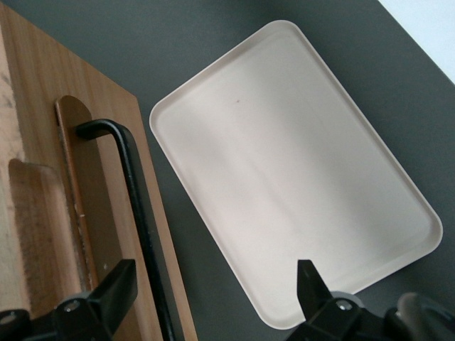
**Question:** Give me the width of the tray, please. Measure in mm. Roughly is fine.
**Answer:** 275 mm

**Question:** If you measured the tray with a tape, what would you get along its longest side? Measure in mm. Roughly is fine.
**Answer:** 394 mm

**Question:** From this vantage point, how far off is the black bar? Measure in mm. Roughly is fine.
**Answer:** 155 mm

